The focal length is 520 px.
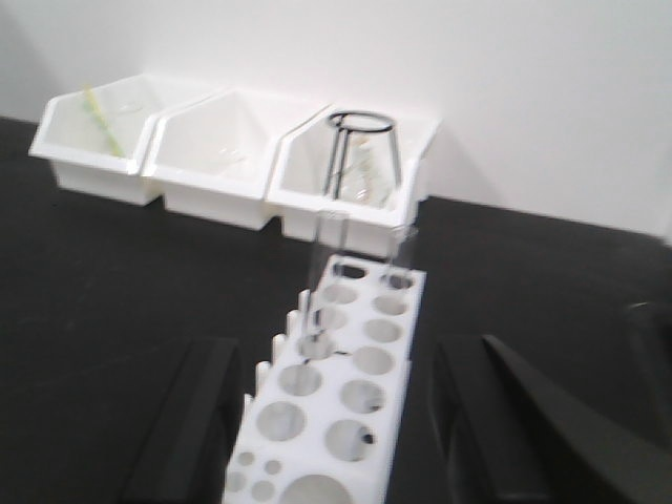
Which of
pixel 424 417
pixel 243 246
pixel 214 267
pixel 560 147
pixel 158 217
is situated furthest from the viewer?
pixel 560 147

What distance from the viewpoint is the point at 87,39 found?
0.830 metres

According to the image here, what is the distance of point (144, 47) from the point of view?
2.648ft

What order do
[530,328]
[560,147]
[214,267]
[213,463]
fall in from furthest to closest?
[560,147] → [214,267] → [530,328] → [213,463]

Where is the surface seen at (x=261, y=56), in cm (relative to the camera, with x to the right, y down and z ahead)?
(-10.8, -26.2, 75.7)

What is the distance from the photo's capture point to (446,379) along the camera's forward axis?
9.9 centimetres

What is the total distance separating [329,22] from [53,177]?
43.9cm

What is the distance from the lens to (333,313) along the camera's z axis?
1.098 feet

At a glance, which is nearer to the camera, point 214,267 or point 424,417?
point 424,417

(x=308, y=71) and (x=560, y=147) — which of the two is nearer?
(x=560, y=147)

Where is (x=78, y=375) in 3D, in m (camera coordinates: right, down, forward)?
(-0.199, 0.107, 0.402)

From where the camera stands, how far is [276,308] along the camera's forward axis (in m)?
0.496

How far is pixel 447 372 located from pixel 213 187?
0.528 metres

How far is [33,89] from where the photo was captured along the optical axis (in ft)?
2.971

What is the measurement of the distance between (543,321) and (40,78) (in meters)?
0.877

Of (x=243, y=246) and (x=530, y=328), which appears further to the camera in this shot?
(x=243, y=246)

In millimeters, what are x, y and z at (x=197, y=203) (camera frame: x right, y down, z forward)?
(-169, -40, 634)

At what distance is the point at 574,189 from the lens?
2.325 feet

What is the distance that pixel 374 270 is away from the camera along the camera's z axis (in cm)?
38.6

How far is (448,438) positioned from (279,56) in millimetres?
722

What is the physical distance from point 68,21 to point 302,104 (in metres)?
0.408

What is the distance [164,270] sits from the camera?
54.0 cm

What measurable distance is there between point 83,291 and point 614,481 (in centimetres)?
51.6
